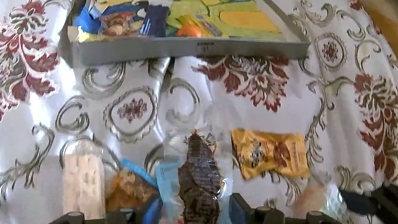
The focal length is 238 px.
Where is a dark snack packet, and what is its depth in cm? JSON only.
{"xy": [199, 192], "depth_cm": 14.3}
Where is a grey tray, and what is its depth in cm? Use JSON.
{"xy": [193, 47], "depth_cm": 30.0}
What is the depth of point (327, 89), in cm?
35.1
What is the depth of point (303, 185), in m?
0.266
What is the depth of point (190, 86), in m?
0.288
